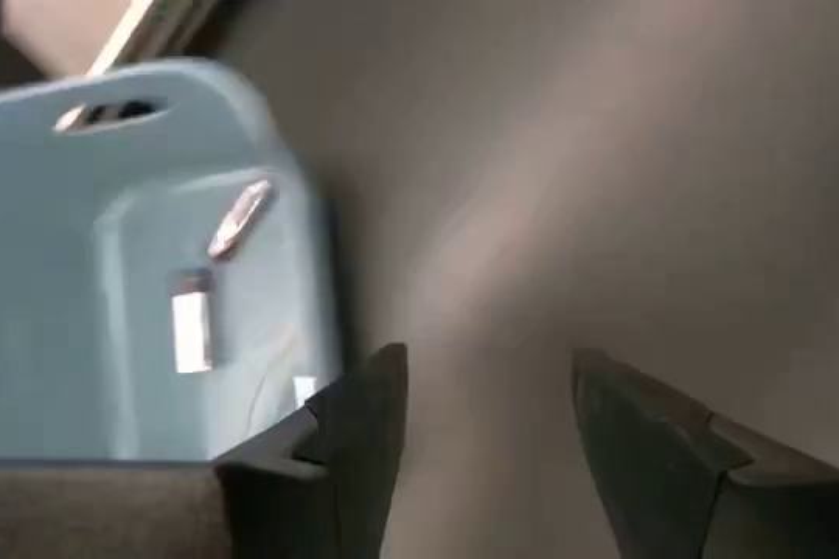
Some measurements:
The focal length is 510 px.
What's the lateral misalignment of the blue bin at (115,295) relative to the jaws?
1) right: 18cm 2) left: 18cm
=> 2
How far is the blue bin at (115,295) in front of your fingers, counting only the direction they point?
1) 15cm 2) 21cm
=> 1
